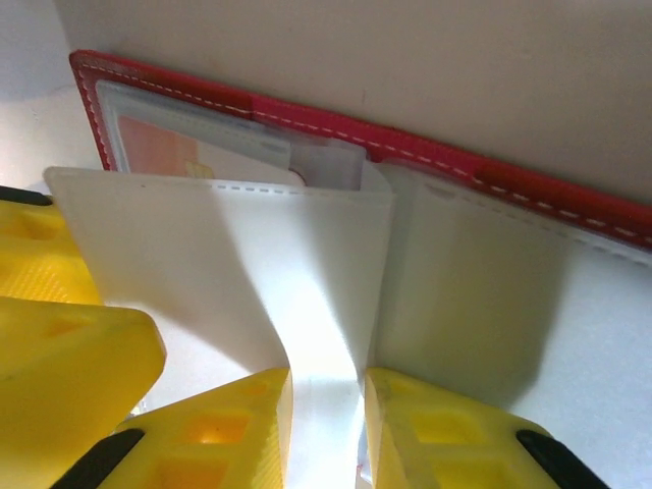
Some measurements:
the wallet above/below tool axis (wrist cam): up by 39 millimeters
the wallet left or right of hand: right
